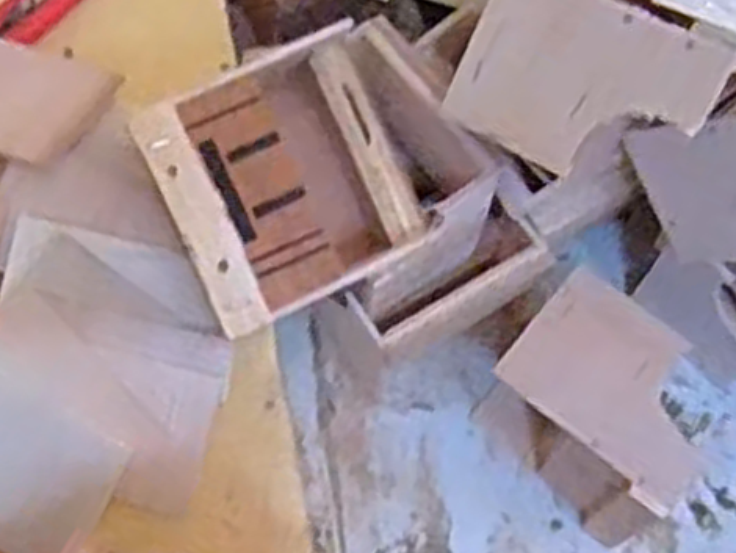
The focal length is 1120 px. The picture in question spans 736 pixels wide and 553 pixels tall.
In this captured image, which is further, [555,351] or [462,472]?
[462,472]

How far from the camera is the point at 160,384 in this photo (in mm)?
468

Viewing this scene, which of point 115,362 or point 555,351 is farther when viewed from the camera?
point 555,351

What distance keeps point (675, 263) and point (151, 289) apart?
256 millimetres

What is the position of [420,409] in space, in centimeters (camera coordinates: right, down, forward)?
(2.9, 7.5, 63.2)

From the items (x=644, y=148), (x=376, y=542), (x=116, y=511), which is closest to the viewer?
(x=116, y=511)

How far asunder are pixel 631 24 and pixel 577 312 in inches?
6.09

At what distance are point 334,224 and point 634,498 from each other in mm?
188

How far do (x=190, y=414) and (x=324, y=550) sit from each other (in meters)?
0.171

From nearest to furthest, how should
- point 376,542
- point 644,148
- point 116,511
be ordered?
1. point 116,511
2. point 644,148
3. point 376,542

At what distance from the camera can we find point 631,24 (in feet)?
1.485

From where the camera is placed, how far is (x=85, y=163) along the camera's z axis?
49.6 centimetres

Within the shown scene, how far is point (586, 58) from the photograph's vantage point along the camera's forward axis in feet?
1.510

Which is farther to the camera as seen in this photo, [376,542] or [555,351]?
[376,542]

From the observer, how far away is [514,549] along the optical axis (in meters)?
0.604

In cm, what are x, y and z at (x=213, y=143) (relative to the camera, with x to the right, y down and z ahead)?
(-6.3, -5.4, 44.8)

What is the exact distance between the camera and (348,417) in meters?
0.631

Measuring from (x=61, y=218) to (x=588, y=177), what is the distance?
0.252m

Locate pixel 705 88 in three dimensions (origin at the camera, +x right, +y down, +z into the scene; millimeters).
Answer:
(131, -73, 444)

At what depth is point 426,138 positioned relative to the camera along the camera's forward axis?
545mm

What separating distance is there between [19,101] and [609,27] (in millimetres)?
264

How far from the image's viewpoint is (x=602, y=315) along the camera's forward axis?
0.550 meters

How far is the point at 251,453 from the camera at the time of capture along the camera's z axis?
0.486m
